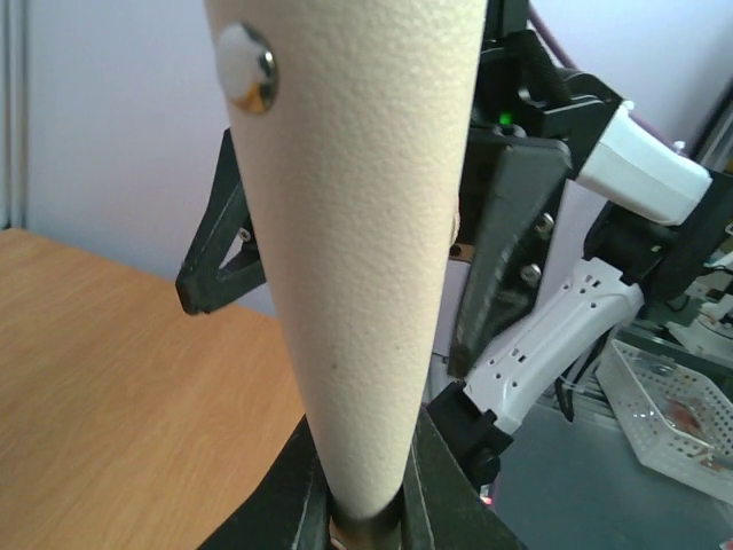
From where the picture was taken, point [596, 94] is about 25.5 centimeters away.
Measured from the camera, the farther of point [57, 288] and point [39, 424] is point [57, 288].
Behind point [243, 291], at a greater camera distance, sits point [676, 400], by 69.7 centimeters.
Between point [675, 266] and point [511, 469], the more distant from the lens is point [511, 469].
Measured in 3D, the distance from point [675, 266] to point [39, 424] is 63.8 centimeters.
